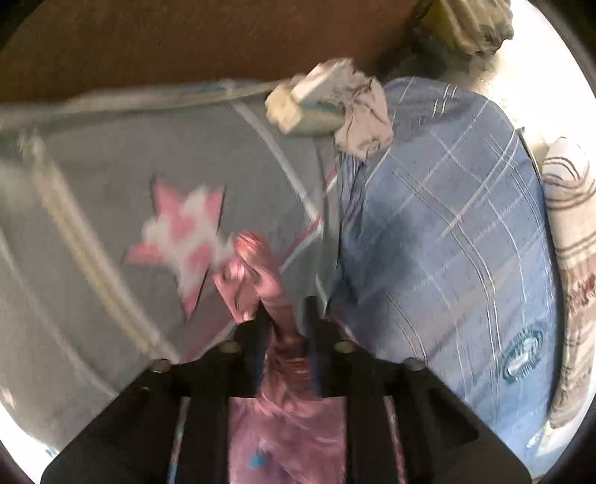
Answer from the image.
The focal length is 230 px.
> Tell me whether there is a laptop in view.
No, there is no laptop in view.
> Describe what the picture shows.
A dark gripper holds a twisted piece of shiny pink fabric over a grey cloth surface with a star on it, next to a blue item with pale crossing lines and a few other bunched or striped fabrics.
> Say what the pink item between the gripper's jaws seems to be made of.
It seems to be made of shiny, satin-like fabric.
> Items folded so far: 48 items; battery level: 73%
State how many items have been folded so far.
48 items
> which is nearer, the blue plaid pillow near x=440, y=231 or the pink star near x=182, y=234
The pink star.
